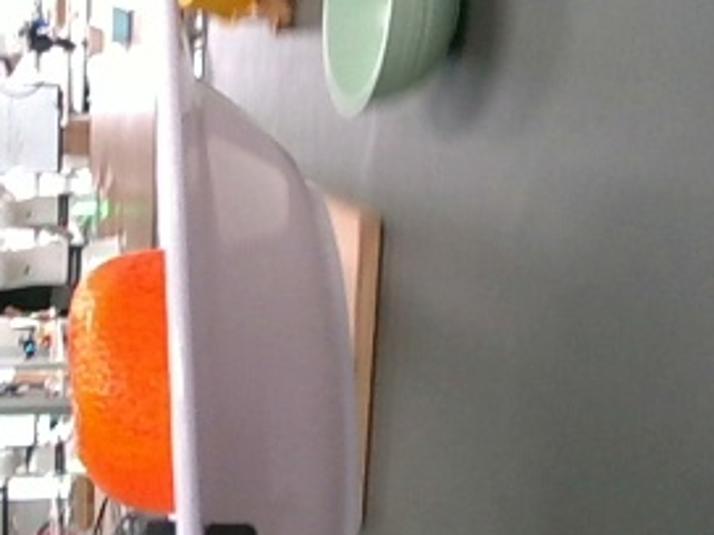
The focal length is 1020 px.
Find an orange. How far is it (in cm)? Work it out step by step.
Location: (116, 321)
Endpoints: (114, 259), (124, 503)
Size in pixels = sqrt((124 - 114)^2 + (503 - 259)^2) = 244 px
True size ≈ 5.8 cm
Depth = focal length * true size / size in pixels = 1020 * 5.8 / 244 = 24.2 cm
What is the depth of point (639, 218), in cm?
41.7
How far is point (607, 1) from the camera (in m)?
0.444
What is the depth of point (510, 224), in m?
0.532
